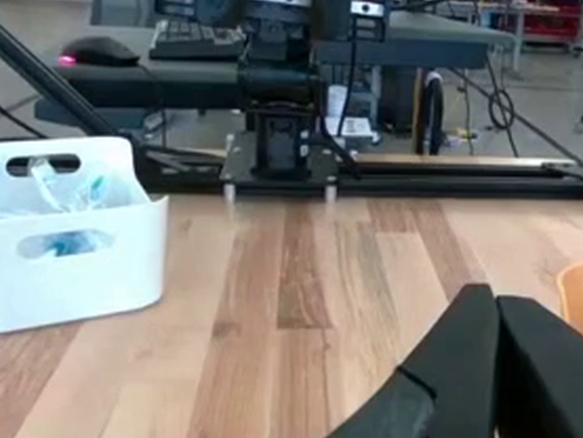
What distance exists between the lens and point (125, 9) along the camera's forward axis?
3345 mm

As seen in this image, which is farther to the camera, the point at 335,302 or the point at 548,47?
the point at 548,47

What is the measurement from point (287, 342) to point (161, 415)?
0.102 meters

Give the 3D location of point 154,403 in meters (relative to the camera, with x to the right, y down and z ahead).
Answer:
(-0.076, 0.106, 0.421)

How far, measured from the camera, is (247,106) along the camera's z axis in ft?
2.452

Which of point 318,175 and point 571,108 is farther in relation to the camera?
point 571,108

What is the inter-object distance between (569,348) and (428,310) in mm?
453

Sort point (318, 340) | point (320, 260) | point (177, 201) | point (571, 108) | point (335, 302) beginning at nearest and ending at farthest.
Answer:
1. point (318, 340)
2. point (335, 302)
3. point (320, 260)
4. point (177, 201)
5. point (571, 108)

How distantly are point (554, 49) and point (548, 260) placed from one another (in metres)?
4.994

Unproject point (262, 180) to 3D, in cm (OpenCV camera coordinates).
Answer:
(-2.8, -4.2, 75.1)

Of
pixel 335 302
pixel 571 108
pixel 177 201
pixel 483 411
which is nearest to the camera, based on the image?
pixel 483 411

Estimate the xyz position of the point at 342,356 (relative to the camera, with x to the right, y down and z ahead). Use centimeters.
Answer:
(3.5, 9.1, 46.0)

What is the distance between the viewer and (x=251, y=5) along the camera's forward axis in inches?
21.60

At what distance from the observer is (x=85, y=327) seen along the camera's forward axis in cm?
50.3

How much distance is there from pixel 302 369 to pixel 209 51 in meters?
0.875

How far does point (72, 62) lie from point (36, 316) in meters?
0.710

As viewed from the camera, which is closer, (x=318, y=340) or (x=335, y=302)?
(x=318, y=340)

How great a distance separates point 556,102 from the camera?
470.4cm

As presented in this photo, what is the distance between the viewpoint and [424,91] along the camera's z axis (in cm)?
157.3

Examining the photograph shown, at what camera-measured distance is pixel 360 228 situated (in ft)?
2.211

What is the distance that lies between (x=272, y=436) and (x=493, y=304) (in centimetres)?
31.6

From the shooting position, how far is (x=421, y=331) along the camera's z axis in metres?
0.490

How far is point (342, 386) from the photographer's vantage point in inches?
16.91
